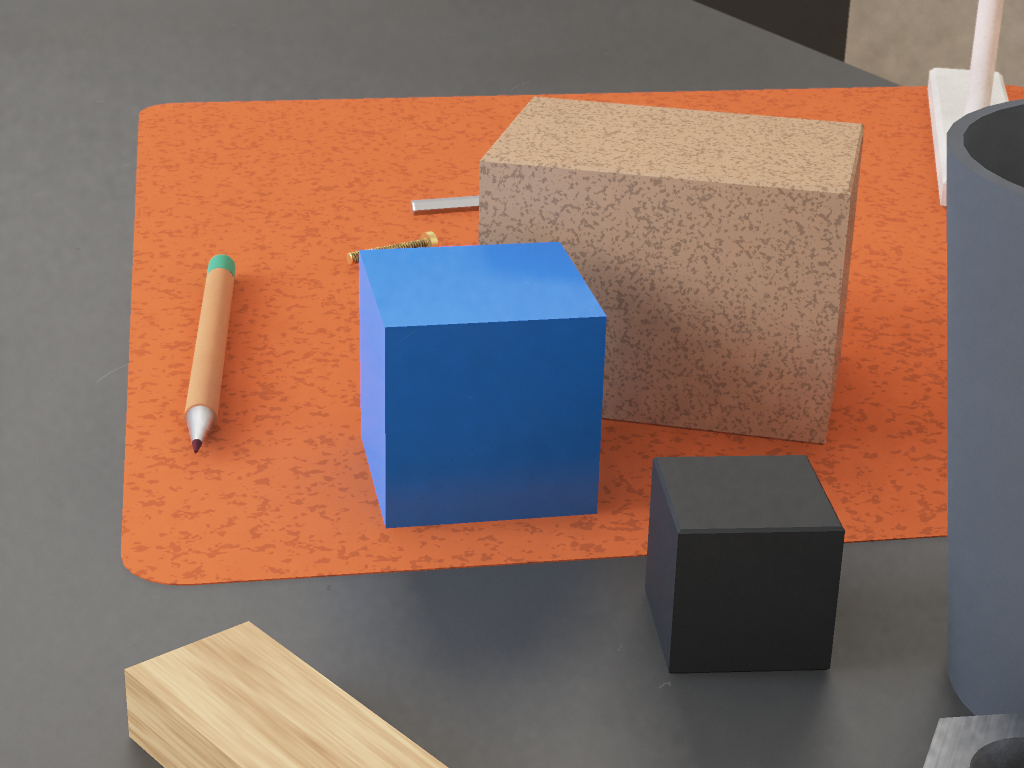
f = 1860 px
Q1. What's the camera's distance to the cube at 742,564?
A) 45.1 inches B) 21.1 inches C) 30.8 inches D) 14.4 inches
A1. D)

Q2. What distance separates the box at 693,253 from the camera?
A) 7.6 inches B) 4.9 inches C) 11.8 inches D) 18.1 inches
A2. D)

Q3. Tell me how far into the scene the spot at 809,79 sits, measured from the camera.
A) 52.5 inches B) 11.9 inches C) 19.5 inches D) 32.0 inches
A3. D)

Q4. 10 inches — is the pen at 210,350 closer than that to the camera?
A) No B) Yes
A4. A)

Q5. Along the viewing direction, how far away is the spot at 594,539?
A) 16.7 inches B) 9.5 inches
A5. A)

